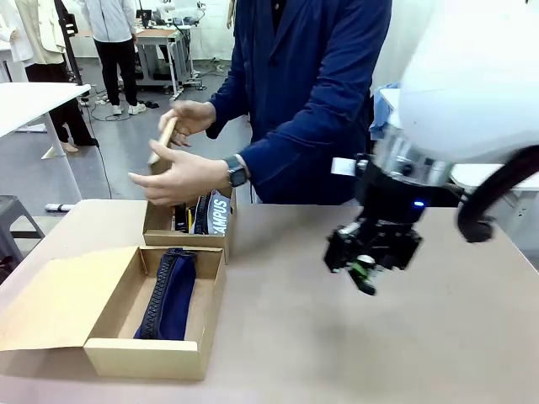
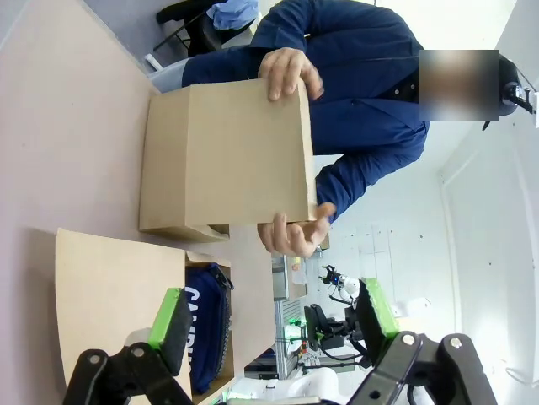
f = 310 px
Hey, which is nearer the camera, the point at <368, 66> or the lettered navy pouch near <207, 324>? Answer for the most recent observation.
Looks like the lettered navy pouch near <207, 324>.
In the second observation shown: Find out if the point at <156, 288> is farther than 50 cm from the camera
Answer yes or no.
No
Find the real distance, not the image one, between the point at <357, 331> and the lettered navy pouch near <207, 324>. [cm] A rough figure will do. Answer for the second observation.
42 cm or so.
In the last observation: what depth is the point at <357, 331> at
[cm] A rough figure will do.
The depth is 70 cm.
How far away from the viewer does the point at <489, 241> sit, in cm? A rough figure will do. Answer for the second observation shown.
It's 239 cm away.
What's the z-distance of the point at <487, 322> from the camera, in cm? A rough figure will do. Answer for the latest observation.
Roughly 229 cm from the viewpoint.
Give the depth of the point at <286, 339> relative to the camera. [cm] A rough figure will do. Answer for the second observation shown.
It's about 201 cm away.
